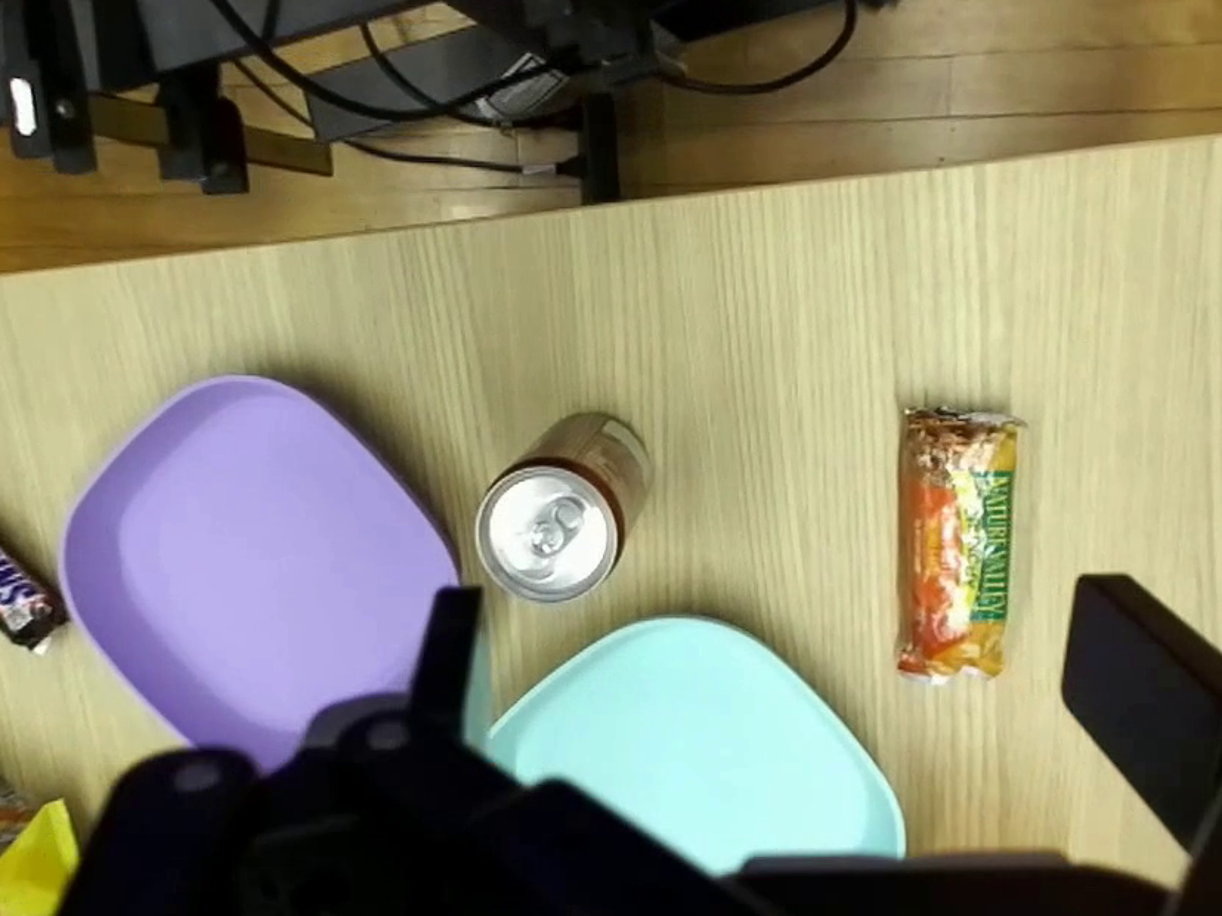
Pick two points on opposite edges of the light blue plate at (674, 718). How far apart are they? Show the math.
True span ≈ 17.7 cm
Edge pixels: (555, 669), (902, 837)
Apparent span = √((902 - 555)² + (837 - 669)²) = 386 px
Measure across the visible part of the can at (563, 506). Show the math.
True span ≈ 5.2 cm
Edge pixels: (517, 459), (616, 559)
Apparent span = √((616 - 517)² + (559 - 459)²) = 141 px
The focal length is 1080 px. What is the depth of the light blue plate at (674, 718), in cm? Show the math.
Depth = focal length × true span / apparent span = 1080 × 17.7 / 386 = 49.5 cm
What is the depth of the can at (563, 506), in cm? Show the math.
Depth = focal length × true span / apparent span = 1080 × 5.2 / 141 = 39.8 cm
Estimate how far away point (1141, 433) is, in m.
0.46
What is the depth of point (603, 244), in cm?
47.5
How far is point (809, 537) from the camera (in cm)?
49.3
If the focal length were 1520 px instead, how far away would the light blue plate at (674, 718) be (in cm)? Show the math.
Depth = focal length × true span / apparent span = 1520 × 17.7 / 386 = 69.7 cm
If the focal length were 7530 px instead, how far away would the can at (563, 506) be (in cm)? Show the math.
Depth = focal length × true span / apparent span = 7530 × 5.2 / 141 = 277.7 cm
